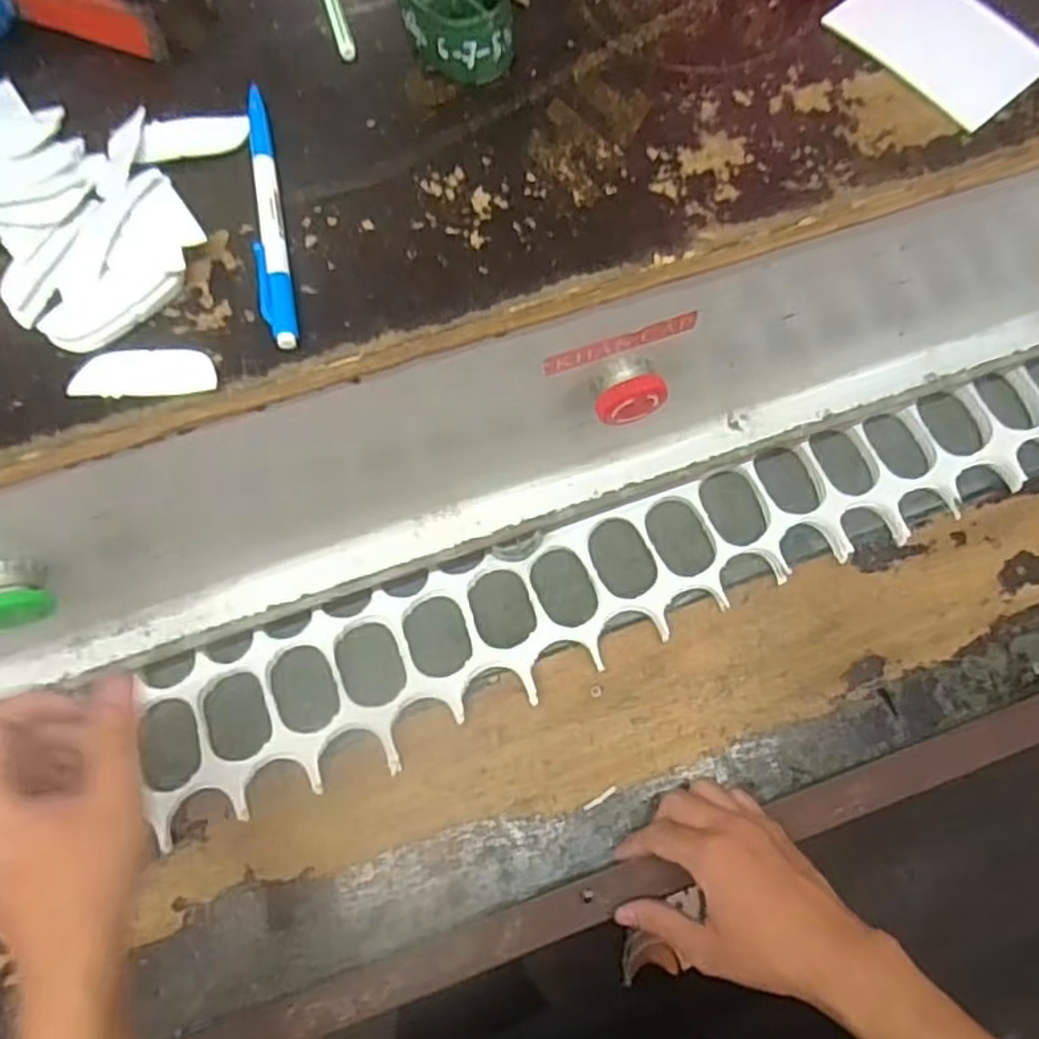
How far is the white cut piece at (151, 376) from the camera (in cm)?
31.3
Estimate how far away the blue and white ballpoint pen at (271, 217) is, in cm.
33.7
